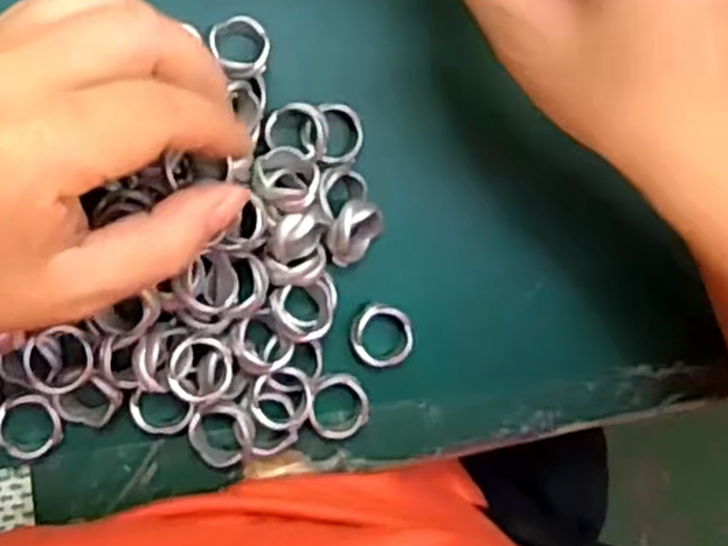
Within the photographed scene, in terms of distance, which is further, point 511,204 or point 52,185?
point 511,204

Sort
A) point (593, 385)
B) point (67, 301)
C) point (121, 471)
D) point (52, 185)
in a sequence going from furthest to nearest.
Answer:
point (593, 385), point (121, 471), point (67, 301), point (52, 185)

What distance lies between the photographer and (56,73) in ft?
0.650

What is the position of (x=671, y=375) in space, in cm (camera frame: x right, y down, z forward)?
(11.7, 3.7, 35.6)

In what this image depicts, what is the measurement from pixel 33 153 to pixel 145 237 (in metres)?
0.043

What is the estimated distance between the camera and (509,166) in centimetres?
33.3

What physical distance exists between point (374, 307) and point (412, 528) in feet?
0.243

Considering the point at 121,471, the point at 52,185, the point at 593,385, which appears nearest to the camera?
the point at 52,185

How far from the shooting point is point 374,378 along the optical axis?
0.326m

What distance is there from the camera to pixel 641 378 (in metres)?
0.353

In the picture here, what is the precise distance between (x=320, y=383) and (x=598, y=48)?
151 mm

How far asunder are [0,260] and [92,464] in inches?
4.76

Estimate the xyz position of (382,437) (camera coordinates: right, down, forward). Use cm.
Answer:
(0.5, 5.9, 33.0)

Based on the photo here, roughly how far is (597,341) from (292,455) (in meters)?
0.125

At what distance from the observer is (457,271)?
0.333 meters

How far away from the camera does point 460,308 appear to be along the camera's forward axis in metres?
0.334

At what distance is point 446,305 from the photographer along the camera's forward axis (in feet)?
1.093

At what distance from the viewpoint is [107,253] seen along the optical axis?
22.3cm

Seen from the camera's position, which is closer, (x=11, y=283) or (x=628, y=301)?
(x=11, y=283)

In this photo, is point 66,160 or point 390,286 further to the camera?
point 390,286

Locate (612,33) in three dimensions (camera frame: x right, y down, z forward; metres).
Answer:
(0.066, -0.065, 0.228)

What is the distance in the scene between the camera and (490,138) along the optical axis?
32.9 cm
